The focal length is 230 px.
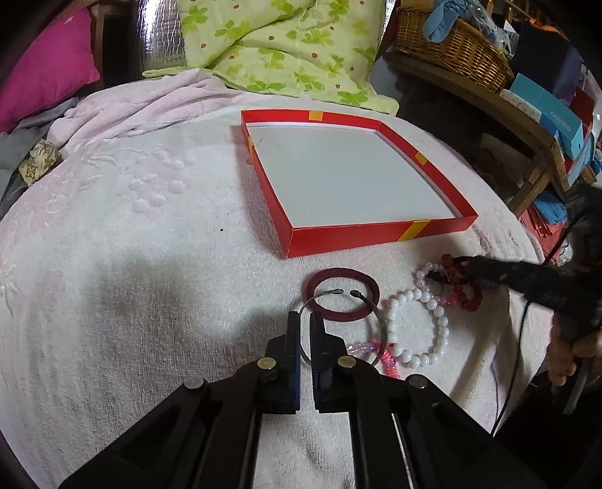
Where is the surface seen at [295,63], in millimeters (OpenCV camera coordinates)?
(-18, -637, 558)

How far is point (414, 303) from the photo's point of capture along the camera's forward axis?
17.4 cm

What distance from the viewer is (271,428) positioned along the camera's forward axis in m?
0.105

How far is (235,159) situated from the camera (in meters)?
0.256

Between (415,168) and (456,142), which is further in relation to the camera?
(456,142)

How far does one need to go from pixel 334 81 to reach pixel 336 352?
82.2cm

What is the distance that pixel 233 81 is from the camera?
47.0cm

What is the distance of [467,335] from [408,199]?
17.5 centimetres

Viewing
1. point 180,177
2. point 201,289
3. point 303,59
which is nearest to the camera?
point 201,289

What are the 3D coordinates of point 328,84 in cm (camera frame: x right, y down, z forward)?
(9.1, -57.1, 59.8)

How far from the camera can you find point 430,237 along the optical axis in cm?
22.7

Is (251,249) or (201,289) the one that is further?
(251,249)

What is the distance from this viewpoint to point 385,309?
0.544ft

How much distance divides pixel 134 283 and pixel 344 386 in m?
0.157

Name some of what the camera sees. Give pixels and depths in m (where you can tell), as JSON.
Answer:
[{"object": "empty red tray", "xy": [376, 236], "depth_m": 0.190}, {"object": "pale towel", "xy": [151, 226], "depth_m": 0.173}, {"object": "thin silver bangle", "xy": [380, 320]}, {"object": "maroon ring bracelet", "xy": [342, 297]}]

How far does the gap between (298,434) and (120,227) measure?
219mm

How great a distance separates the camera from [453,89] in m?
0.474

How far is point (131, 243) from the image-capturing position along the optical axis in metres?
0.158
